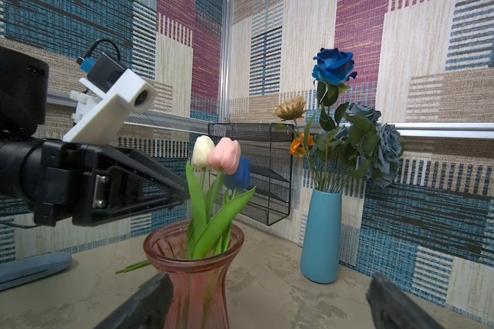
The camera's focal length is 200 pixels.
(1) If the photo were rotated 180 degrees, would the white tulip located at (203, 148) be to the left or right of the blue vase? Answer in JSON.
Solution: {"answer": "right"}
(2) With y measured downward from the top of the image, whose center has the higher y number, the white tulip located at (203, 148) or the blue vase? Answer in JSON.
Solution: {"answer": "the blue vase"}
(3) Seen from behind a backlit sign showing this photo, does the blue vase appear to the right or left of the white tulip located at (203, 148)? Answer in JSON.
Solution: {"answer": "left"}
(4) If a banner gradually covered the image from the bottom up, which of the blue tulip located at (237, 182) or the blue vase would be hidden first? Answer in JSON.
Solution: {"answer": "the blue vase"}
(5) If this were one lens of a stereo pair, which would show the smaller disparity between left and right images: the white tulip located at (203, 148) or the blue vase? Answer in JSON.
Solution: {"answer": "the blue vase"}
(6) Would the white tulip located at (203, 148) need a longer hook than the blue vase to pull it in to the camera? Answer in JSON.
Solution: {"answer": "no"}
